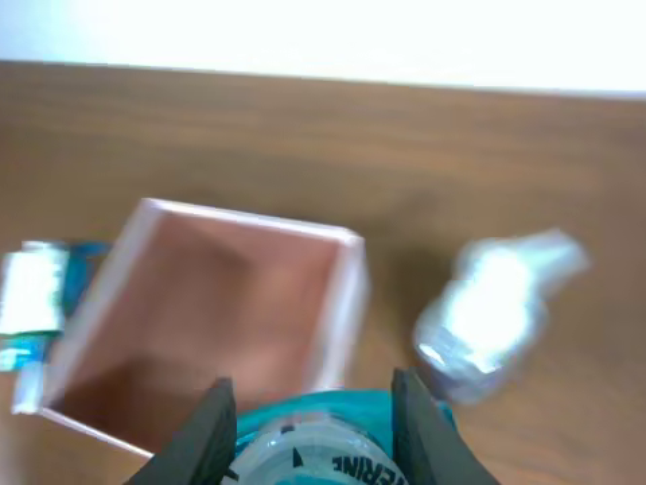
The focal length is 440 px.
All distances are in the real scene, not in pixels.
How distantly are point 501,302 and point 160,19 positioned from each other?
0.592 m

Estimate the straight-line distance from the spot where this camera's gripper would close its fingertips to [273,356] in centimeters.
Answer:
30.5

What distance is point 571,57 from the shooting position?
0.482 metres

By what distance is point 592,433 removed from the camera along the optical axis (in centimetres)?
32.6

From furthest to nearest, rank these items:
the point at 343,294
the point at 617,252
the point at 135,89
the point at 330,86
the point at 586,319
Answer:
the point at 135,89
the point at 330,86
the point at 617,252
the point at 586,319
the point at 343,294

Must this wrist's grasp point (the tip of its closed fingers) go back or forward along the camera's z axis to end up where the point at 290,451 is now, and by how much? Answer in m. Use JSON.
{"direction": "back", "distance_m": 0.022}

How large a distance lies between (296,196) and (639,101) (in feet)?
1.263

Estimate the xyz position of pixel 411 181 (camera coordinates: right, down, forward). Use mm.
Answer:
(94, -66, 475)

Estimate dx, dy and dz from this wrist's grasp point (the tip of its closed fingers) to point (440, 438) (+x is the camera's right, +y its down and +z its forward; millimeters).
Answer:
(24, -5, -27)

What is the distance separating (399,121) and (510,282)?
1.133ft

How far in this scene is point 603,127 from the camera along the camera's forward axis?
0.476 meters

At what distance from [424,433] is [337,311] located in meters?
0.246

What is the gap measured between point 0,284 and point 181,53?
15.68 inches

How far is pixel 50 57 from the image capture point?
0.724m

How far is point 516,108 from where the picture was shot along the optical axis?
1.672 feet

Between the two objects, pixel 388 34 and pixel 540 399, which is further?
pixel 388 34

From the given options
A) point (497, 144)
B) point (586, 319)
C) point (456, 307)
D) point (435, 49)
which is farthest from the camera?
point (435, 49)

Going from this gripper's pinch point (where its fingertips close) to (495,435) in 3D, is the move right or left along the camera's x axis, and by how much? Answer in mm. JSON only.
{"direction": "right", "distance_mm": 135}

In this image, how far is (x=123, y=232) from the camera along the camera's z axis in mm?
499

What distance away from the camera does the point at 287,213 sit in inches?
18.76

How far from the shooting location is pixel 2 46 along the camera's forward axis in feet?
2.420

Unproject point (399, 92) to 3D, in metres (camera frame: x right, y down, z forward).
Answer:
(0.095, -0.189, 0.555)

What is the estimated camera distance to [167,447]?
0.207 feet

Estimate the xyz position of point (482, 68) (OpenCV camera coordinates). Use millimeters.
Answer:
(186, -205, 521)

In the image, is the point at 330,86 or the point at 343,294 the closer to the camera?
the point at 343,294

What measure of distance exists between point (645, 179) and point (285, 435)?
48.5cm
